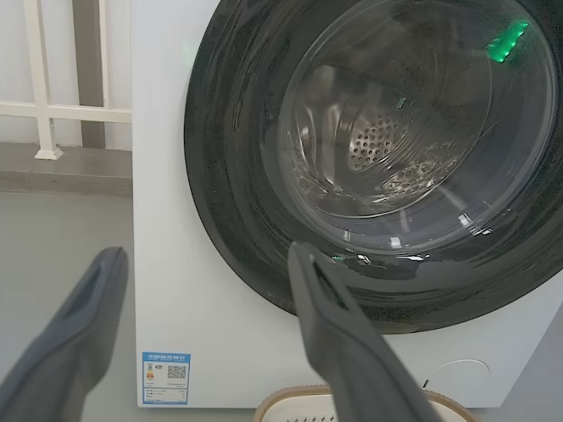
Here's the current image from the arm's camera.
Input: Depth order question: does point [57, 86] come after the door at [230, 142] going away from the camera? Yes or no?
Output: yes
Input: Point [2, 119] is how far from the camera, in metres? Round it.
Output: 1.05
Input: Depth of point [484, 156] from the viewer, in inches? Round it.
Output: 20
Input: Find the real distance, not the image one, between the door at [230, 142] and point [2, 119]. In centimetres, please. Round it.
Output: 99
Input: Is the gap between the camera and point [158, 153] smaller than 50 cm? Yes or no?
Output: yes
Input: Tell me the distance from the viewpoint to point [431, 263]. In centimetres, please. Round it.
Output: 51
